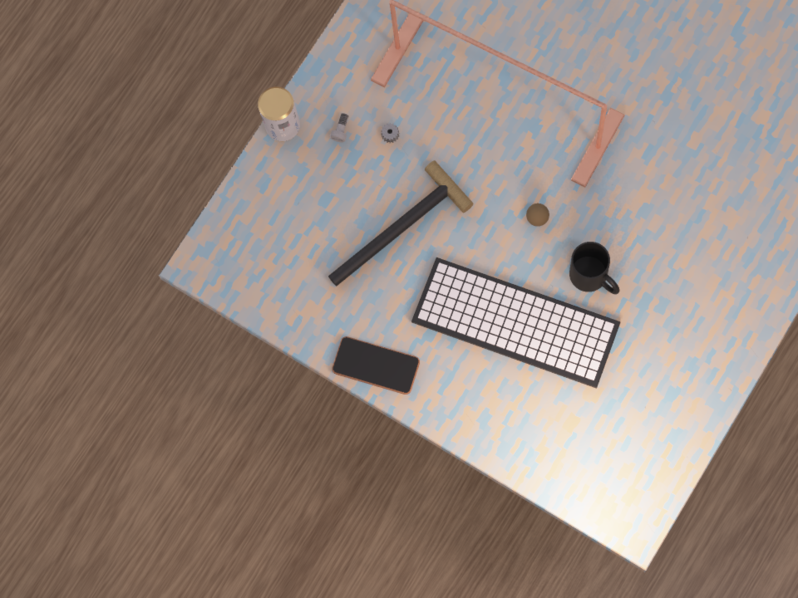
If I'm looking through this camera, how far away is the phone at <376, 365> (meters)?
3.38 m
Is the separation between the bolt at <340, 129> and the camera under 2.3 m? Reply YES or NO.
NO
depth from camera for the gear at <391, 135>
Give it in meters.
3.48 m
How far does the camera sit from the hammer at <406, 221> (meters)?
3.43 m
What's the distance to the point at <307, 41> from the camera position (meters)?
4.44 m
Is the point at <456, 302> at a shallower depth than the point at <79, 6>? Reply YES or NO.
YES
What's the z-distance of the point at <613, 119> from the camera (meters)?
3.48 m
how far between the point at <41, 268> and the bolt at <340, 129>
Give it in meters.
1.13 m
